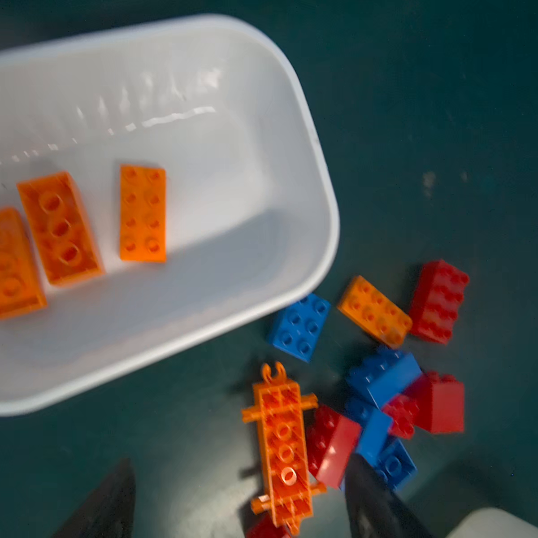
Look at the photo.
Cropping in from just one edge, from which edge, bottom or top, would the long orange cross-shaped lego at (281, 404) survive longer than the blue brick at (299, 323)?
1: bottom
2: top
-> 2
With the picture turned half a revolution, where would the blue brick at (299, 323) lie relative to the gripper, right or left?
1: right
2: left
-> 2
